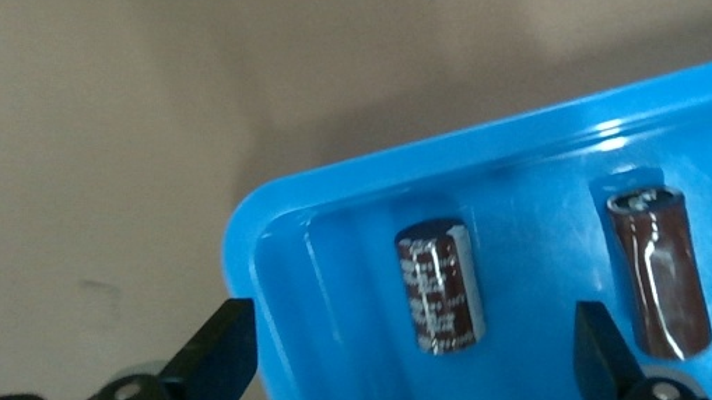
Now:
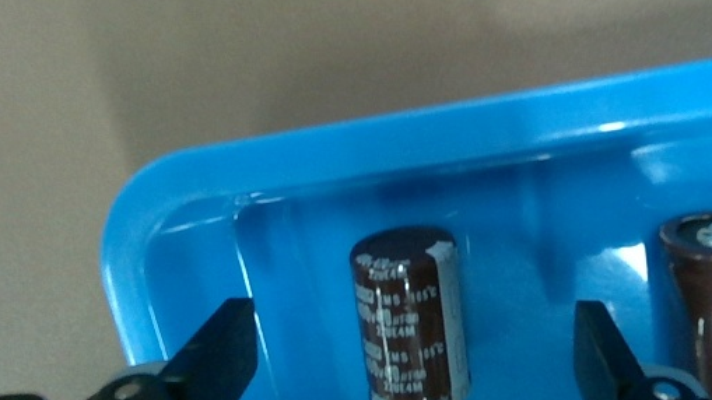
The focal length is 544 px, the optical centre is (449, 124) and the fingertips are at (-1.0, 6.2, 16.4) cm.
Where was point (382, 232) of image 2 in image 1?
[414, 224]
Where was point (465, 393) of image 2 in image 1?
[483, 329]
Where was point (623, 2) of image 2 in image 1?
[565, 49]
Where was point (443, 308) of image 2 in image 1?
[461, 270]
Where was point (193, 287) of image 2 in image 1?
[284, 275]
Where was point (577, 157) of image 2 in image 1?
[544, 159]
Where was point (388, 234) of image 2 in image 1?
[419, 225]
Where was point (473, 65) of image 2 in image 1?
[468, 101]
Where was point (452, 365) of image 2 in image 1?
[472, 309]
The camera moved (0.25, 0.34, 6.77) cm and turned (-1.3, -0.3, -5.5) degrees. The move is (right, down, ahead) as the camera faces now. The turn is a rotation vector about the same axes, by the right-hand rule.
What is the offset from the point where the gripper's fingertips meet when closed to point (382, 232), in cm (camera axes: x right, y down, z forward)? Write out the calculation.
Same point in image 1: (414, 224)
Lens distortion: small
Without the rotation = (414, 224) rotated by (1.3, 0.3, 5.5) degrees = (408, 208)
Shift in x = 408 - 382 = 26 px
Pixels from centre = 408 - 449 = -41 px
Depth = (focal length * move right - pixels from centre * move ahead) / shift = (544 * 0.25 - (-41) * 6.77) / 26 = (136 - (-277.57)) / 26 = 413.57 / 26 = 15.9 cm
Right of the camera = (x - centre x) * depth / focal length = (382 - 449) * 15.9 / 544 = -2.0 cm
Down from the camera = (y - centre y) * depth / focal length = (232 - 124) * 15.9 / 544 = 3.2 cm
From the fingertips = (right, down, depth) - fingertips = (-2.0, 3.2, 15.9) - (-1.0, 6.2, 16.4) = (-1.0, -3.0, -0.5) cm
Between the fingers? no
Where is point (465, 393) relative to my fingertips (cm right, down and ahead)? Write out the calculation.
Same point in image 1: (483, 329)
Lens distortion: small
Without the rotation = (483, 329) rotated by (1.3, 0.3, 5.5) degrees = (467, 318)
Shift in y = 318 - 393 = -75 px
Pixels from centre = 318 - 124 = 194 px
Depth = (focal length * move down - pixels from centre * move ahead) / shift = (544 * 0.34 - 194 * 6.77) / (-75) = (184.96 - 1313.38) / (-75) = -1128.42 / (-75) = 15.0 cm
Right of the camera = (x - centre x) * depth / focal length = (465 - 449) * 15.0 / 544 = 0.4 cm
Down from the camera = (y - centre y) * depth / focal length = (393 - 124) * 15.0 / 544 = 7.4 cm
From the fingertips = (right, down, depth) - fingertips = (0.4, 7.4, 15.0) - (-1.0, 6.2, 16.4) = (1.4, 1.2, -1.4) cm
Between the fingers? maybe
